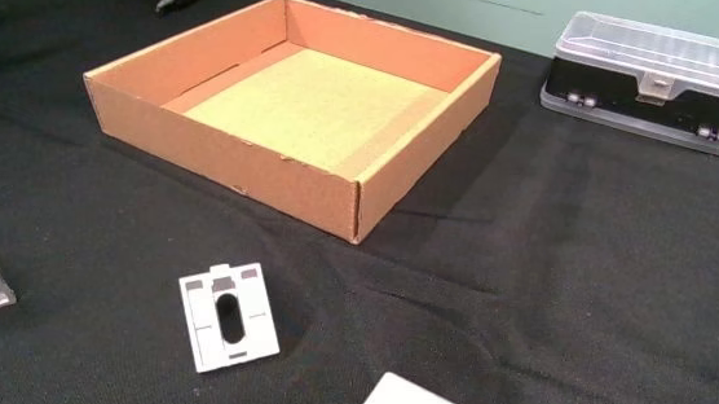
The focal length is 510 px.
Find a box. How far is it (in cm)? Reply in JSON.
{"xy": [311, 108], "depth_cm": 37.5}
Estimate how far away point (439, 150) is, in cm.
33.5
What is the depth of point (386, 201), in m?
0.28
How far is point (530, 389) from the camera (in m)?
0.22
